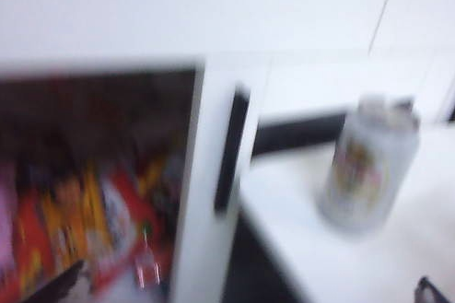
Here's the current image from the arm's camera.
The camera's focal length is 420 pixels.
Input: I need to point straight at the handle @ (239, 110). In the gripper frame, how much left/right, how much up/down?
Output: left by 3.8 cm; down by 10.6 cm
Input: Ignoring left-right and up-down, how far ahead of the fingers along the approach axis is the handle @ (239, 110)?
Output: 28.0 cm
